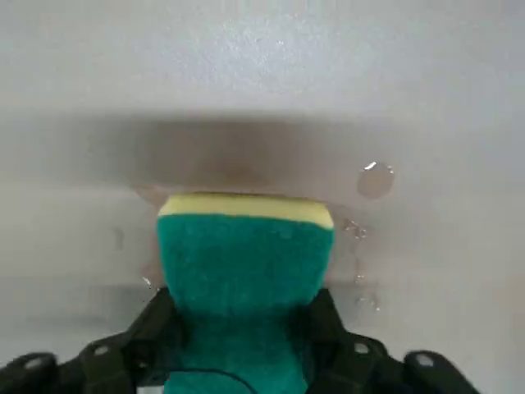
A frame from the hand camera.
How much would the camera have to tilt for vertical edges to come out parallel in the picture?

73 degrees

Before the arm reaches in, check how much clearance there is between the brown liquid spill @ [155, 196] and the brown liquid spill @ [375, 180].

9 cm

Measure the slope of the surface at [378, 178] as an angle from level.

0 degrees

